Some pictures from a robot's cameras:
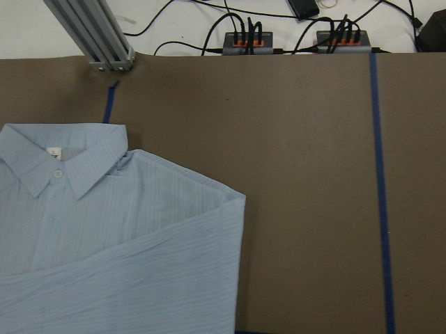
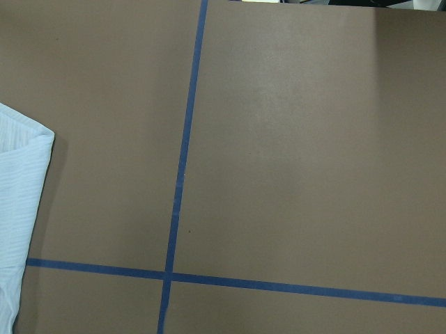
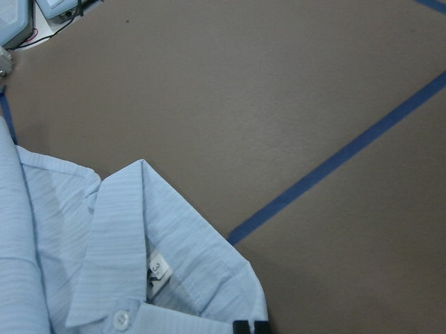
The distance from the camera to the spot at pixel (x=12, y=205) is 27.6 centimeters.
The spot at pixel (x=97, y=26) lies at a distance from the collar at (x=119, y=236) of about 32.2 centimeters.
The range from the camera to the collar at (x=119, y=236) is 23.7 centimeters.
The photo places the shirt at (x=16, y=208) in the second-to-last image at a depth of 42.3 centimeters.
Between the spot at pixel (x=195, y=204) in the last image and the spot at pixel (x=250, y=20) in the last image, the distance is 21.2 centimeters.
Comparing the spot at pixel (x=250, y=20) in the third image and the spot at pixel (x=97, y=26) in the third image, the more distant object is the spot at pixel (x=97, y=26) in the third image.
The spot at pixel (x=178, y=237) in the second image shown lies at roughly 41.4 centimeters from the camera.
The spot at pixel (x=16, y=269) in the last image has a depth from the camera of 24.0 centimeters.
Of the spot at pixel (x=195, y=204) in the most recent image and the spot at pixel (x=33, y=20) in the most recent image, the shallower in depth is the spot at pixel (x=195, y=204) in the most recent image.
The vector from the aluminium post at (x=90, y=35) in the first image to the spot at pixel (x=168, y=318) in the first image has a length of 38.9 centimeters.
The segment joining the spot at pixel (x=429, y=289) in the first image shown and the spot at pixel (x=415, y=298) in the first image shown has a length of 2.1 centimeters.
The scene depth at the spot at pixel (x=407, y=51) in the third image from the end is 60.2 centimeters.
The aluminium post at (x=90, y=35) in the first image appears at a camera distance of 44.3 centimeters.
